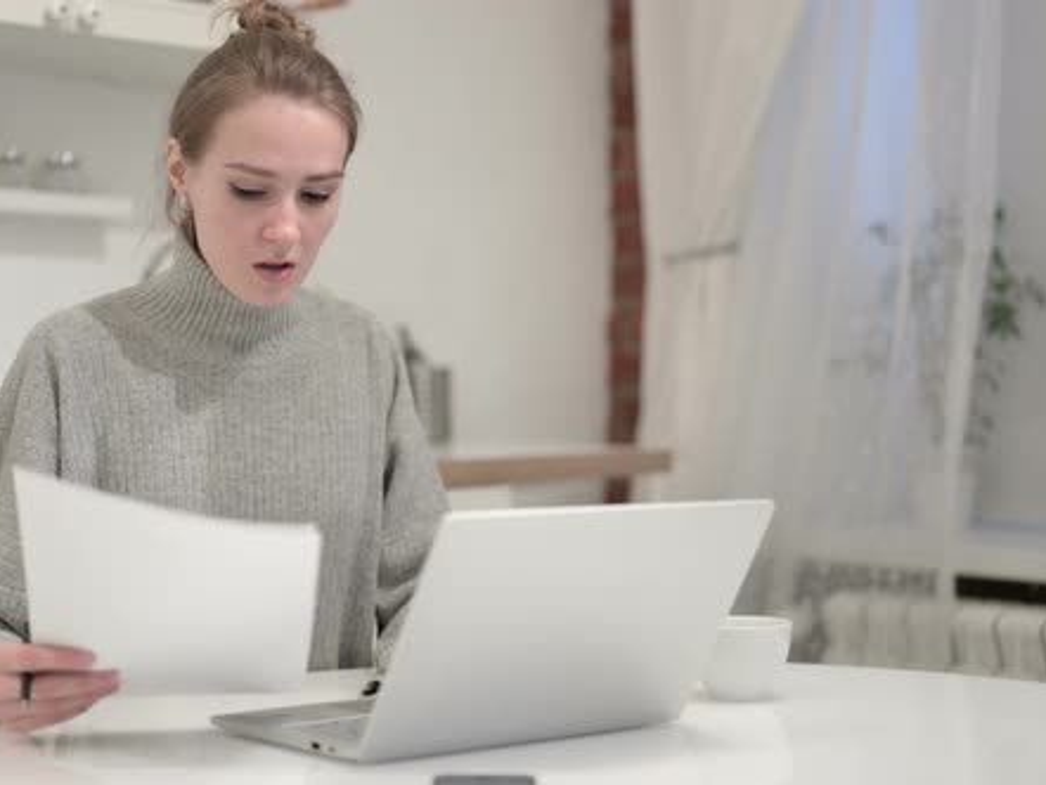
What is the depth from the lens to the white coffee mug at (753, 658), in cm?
137.4
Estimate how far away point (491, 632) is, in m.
1.15
